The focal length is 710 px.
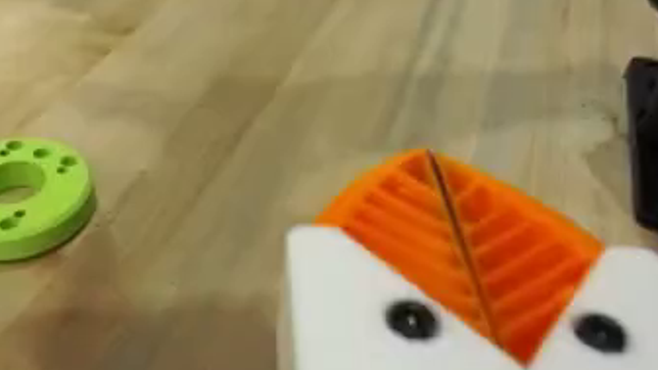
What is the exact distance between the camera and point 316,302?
11.8 cm

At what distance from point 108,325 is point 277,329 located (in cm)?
8.3

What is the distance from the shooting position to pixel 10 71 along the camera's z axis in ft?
1.666

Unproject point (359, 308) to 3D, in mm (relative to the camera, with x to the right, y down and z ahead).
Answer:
(5, 20, 117)

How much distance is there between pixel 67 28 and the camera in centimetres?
56.3

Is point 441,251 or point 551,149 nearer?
point 441,251

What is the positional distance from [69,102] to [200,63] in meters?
0.105

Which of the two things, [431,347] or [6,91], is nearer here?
[431,347]

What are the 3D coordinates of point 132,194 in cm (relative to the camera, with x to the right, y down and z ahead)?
(-11.7, 0.6, 41.7)

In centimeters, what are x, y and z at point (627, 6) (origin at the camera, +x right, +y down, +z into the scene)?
(26.6, -16.0, 66.3)

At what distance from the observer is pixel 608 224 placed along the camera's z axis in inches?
17.17

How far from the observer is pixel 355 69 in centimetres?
54.6

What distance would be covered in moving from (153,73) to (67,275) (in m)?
0.204

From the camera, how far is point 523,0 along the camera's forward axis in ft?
2.168

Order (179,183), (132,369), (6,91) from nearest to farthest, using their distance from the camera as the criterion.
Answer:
1. (132,369)
2. (179,183)
3. (6,91)

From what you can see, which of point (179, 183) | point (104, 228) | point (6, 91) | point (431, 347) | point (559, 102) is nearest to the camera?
point (431, 347)

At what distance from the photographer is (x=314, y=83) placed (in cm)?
52.7

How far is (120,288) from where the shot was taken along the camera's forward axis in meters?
0.362

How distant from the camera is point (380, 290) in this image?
121mm

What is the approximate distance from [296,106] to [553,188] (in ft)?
0.577

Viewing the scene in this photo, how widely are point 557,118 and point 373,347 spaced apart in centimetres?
44.0

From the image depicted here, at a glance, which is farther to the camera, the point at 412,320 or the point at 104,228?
the point at 104,228

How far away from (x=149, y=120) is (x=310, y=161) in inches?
4.53
